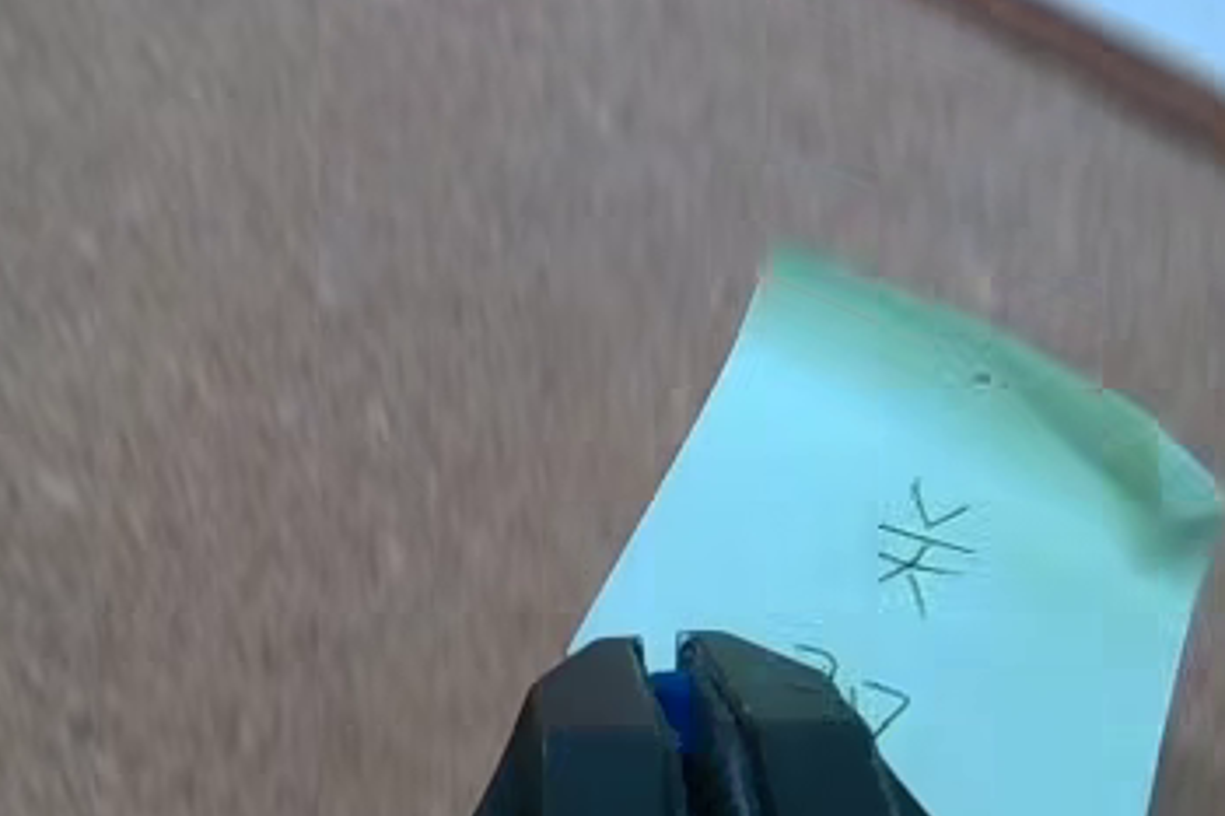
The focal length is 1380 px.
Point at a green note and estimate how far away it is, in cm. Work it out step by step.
Pixel: (929, 628)
Endpoints: (655, 494), (1157, 752)
Size in the image = √((1157 − 655)² + (752 − 494)²) = 564 px
Physical size ≈ 5.8 cm
Distance from the camera = focal length × physical size ÷ size in the image = 1380 × 5.8 ÷ 564 = 14.2 cm
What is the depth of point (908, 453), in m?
0.145
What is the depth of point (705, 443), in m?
0.159
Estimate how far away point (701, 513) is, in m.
0.147
